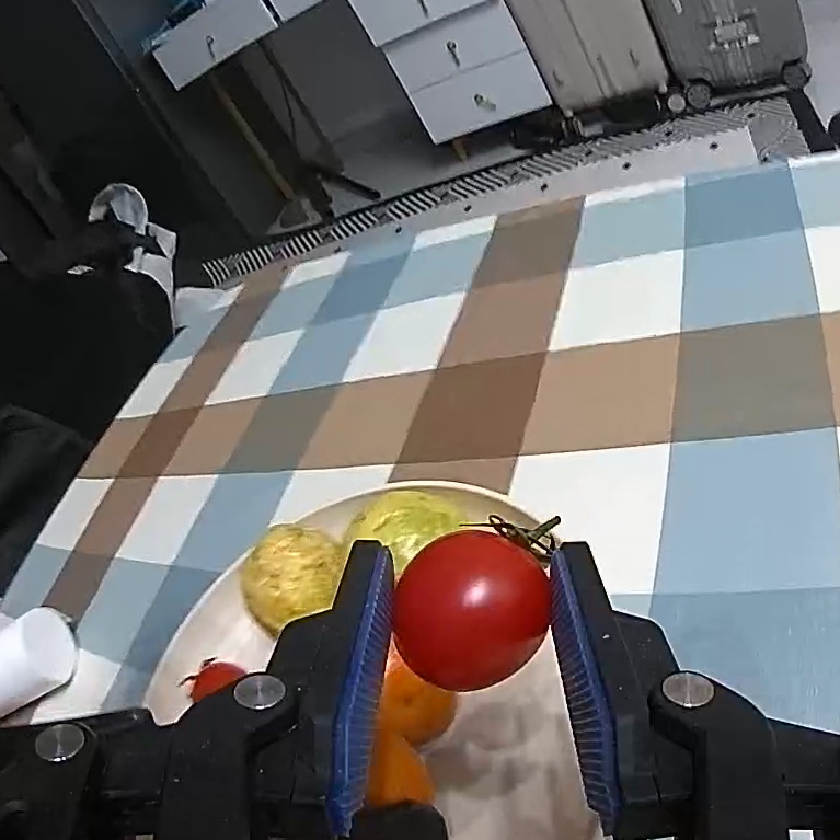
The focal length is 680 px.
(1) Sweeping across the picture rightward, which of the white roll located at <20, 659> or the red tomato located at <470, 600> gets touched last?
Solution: The red tomato.
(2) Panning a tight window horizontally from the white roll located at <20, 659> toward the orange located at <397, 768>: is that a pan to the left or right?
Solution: Right.
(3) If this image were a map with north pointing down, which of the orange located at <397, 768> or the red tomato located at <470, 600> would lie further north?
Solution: The orange.
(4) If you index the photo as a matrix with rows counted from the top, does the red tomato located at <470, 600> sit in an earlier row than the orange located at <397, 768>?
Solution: Yes.
